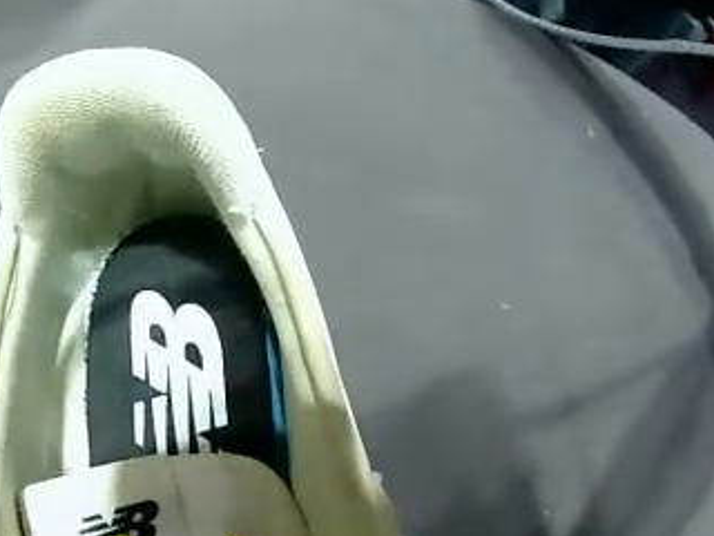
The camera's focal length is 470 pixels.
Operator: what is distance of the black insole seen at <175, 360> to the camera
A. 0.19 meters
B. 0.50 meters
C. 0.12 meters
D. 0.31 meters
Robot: C. 0.12 meters
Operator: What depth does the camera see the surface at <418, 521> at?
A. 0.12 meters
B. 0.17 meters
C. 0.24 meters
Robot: B. 0.17 meters
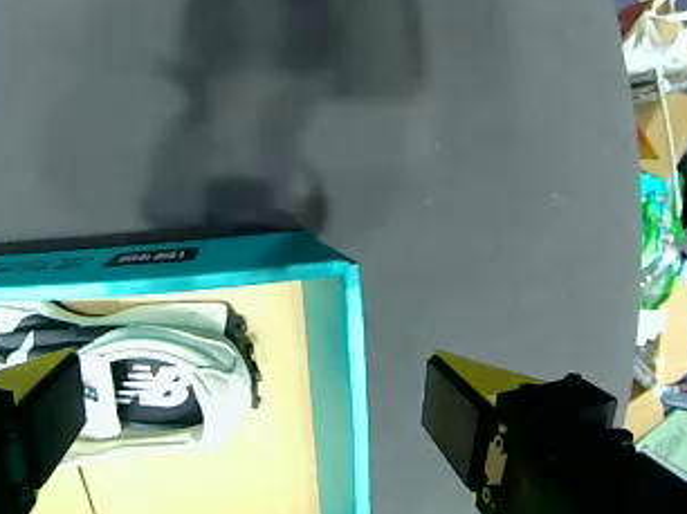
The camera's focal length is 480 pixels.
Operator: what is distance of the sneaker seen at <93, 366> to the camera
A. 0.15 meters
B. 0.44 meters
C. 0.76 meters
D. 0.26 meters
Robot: D. 0.26 meters
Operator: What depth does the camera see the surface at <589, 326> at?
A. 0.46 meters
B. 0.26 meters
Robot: A. 0.46 meters
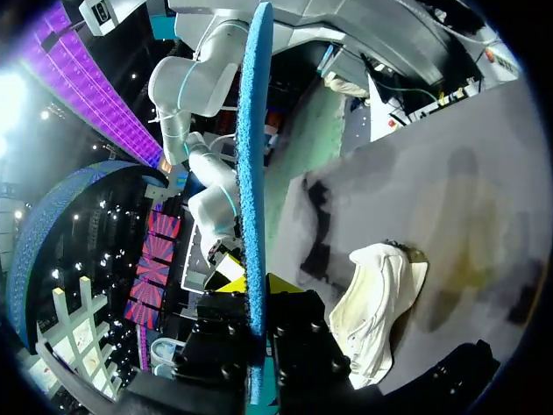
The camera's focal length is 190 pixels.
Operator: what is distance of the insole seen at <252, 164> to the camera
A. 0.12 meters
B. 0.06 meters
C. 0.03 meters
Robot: B. 0.06 meters
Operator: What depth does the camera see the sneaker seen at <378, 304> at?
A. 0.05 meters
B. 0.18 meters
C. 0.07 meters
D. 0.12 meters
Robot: B. 0.18 meters
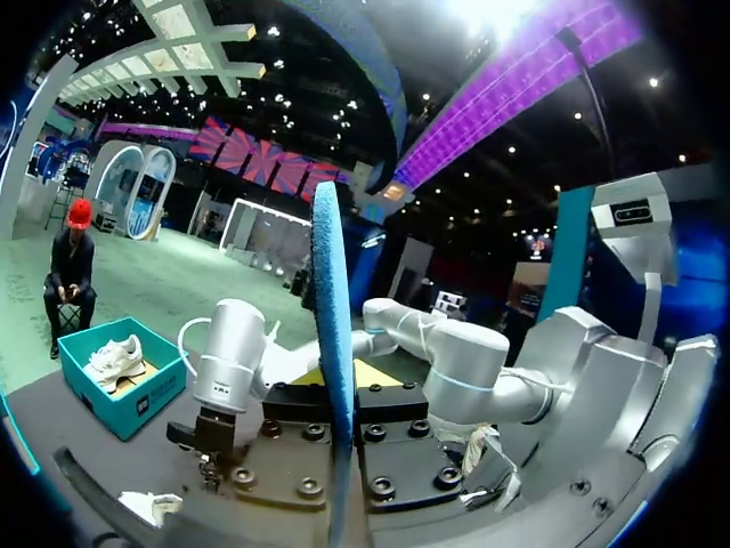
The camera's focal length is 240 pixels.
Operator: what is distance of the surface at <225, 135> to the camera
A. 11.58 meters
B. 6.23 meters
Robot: B. 6.23 meters
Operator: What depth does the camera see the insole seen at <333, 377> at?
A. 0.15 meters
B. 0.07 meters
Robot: B. 0.07 meters
